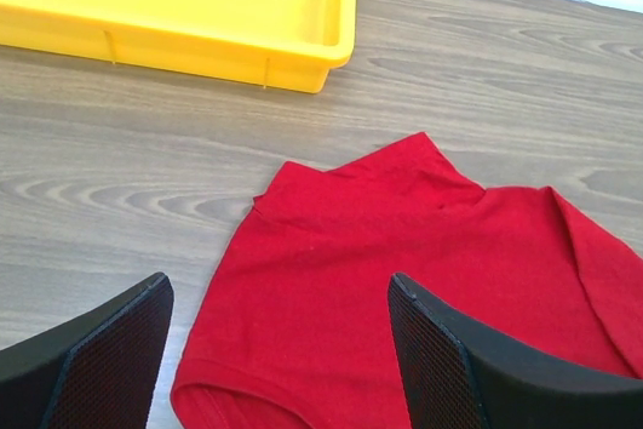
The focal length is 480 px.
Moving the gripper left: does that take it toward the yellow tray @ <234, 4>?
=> Yes
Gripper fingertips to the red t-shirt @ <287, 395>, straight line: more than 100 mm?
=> Yes
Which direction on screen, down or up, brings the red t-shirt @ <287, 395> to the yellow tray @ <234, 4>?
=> up
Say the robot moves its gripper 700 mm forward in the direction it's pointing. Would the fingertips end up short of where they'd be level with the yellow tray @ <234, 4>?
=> No
